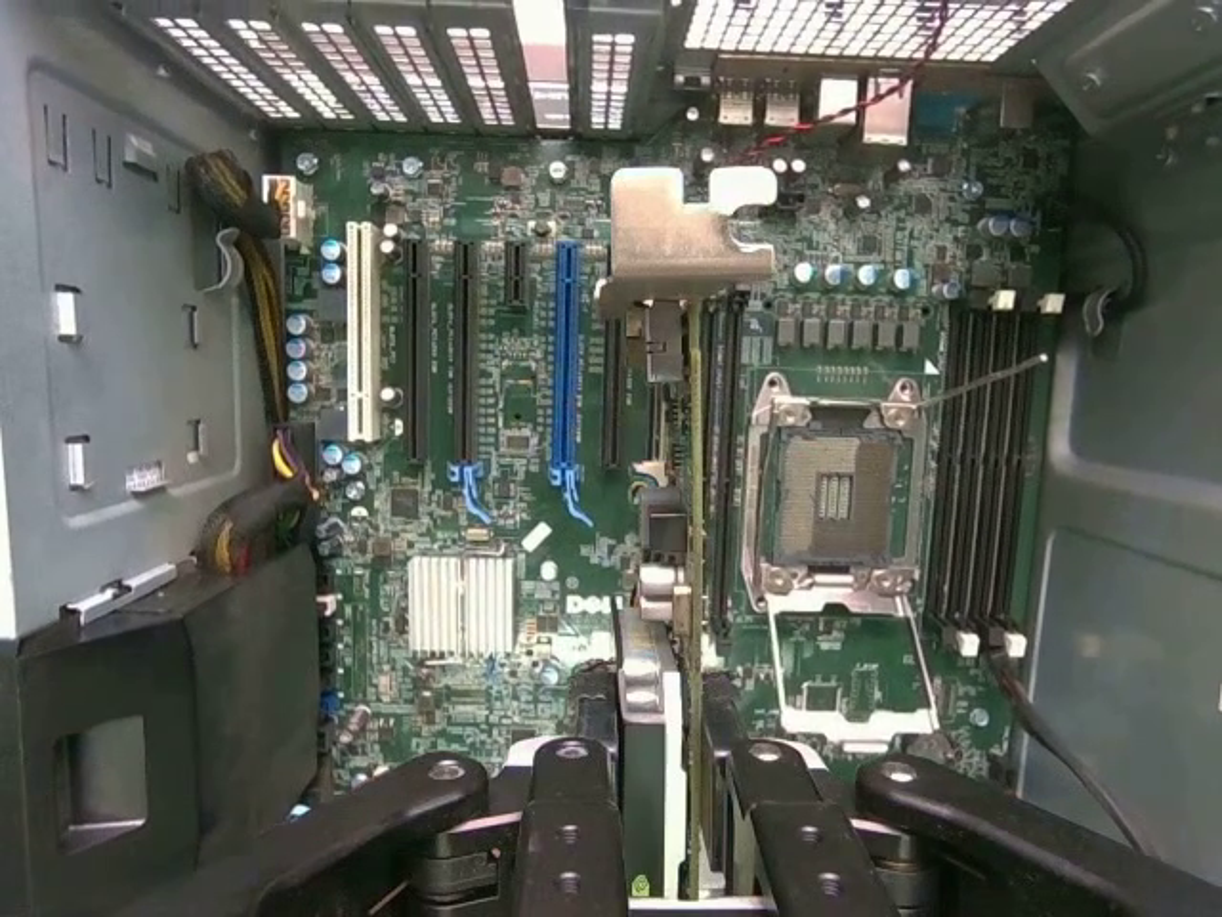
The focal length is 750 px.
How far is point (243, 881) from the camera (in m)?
0.08
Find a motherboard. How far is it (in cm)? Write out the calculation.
Position in the image: (493, 428)
Edge pixels: (319, 447), (1041, 432)
Size in pixels = √((1041 - 319)² + (447 - 432)²) = 722 px
Actual size ≈ 30.5 cm
Depth = focal length · actual size / size in pixels = 750 · 30.5 / 722 = 31.7 cm
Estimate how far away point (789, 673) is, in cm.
33.1
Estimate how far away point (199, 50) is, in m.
0.22
